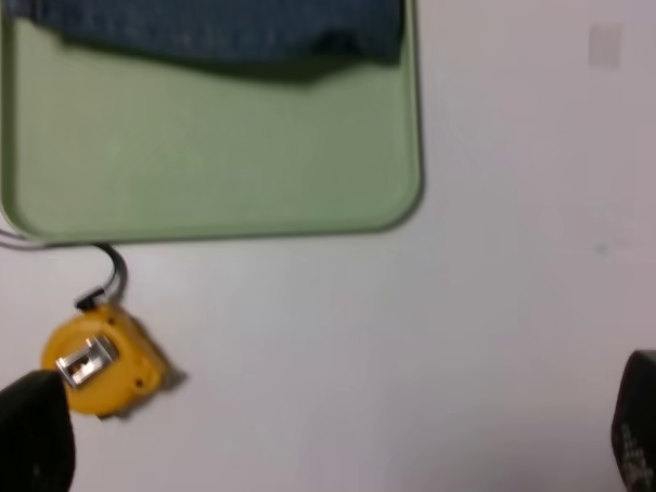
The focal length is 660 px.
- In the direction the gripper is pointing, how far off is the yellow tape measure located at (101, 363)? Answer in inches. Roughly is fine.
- 9 inches.
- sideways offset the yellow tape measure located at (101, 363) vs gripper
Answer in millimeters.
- Left 128 millimeters.
